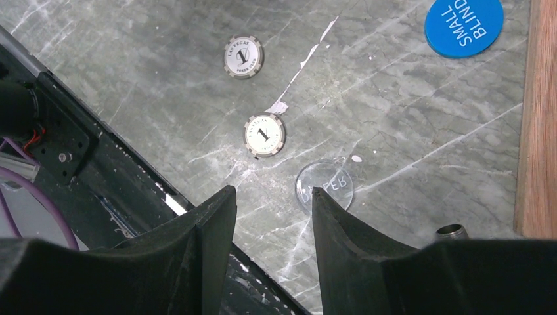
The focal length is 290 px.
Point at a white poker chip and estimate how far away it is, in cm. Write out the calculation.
Position in the image: (244, 56)
Edges: (244, 35), (244, 79)
Apparent size = 79 - 35 = 44 px
True size: about 3.9 cm
Distance from the camera = focal length * true size / apparent size = 290 * 3.9 / 44 = 25.7 cm
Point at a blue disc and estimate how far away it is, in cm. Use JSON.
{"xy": [463, 27], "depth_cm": 20.5}
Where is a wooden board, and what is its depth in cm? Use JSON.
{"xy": [536, 185], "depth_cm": 19.0}
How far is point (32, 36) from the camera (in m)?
0.336
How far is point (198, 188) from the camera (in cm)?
28.1
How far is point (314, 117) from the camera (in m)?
0.244
